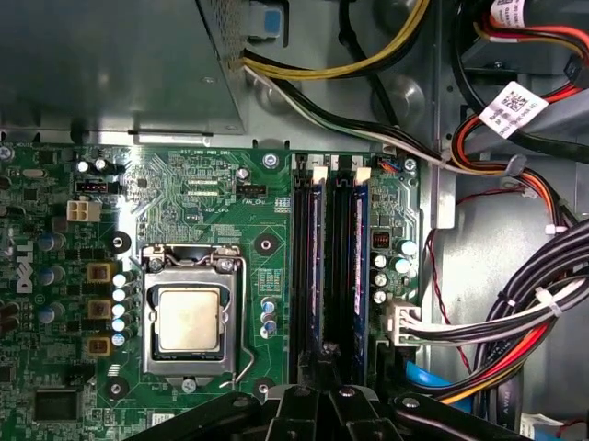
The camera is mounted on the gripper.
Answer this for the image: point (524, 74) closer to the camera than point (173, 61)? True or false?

false

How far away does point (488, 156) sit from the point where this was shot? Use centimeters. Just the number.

18.2

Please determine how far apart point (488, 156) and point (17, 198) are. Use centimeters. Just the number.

23.8

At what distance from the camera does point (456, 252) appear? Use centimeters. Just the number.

20.8

